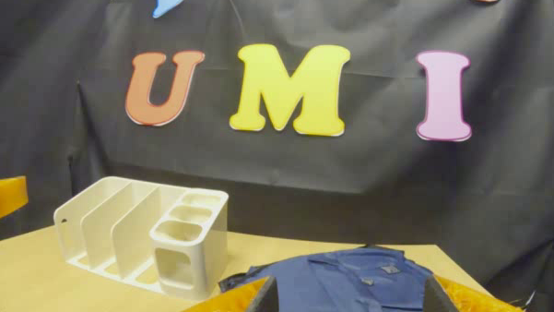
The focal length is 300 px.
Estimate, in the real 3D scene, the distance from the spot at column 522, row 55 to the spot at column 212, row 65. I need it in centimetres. About 102.2 centimetres.
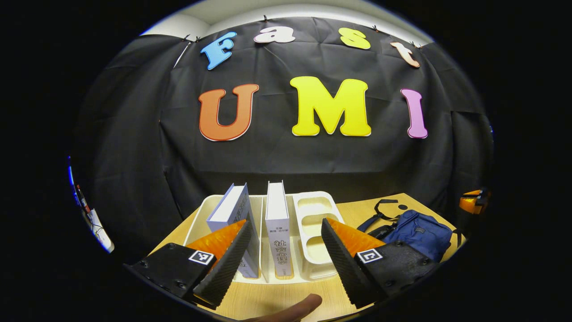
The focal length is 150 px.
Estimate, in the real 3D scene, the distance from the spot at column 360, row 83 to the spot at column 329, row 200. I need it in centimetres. About 56.3 centimetres.
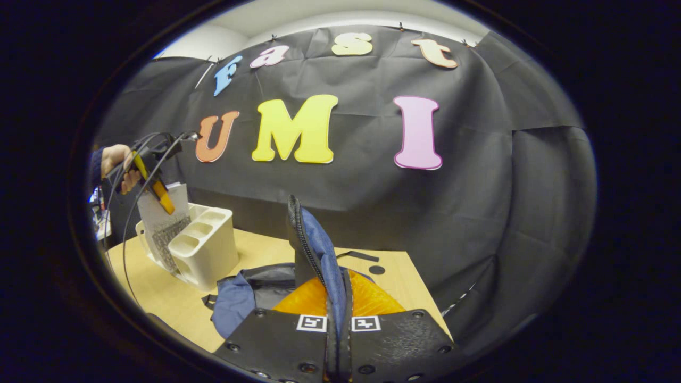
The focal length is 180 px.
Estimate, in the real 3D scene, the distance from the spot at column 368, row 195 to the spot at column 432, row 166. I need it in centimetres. About 24.6 centimetres.
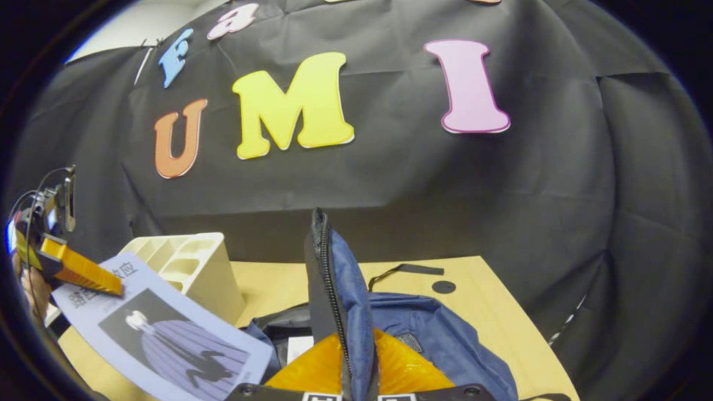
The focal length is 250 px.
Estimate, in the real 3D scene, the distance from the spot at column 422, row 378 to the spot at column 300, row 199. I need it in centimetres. About 59.9 centimetres.
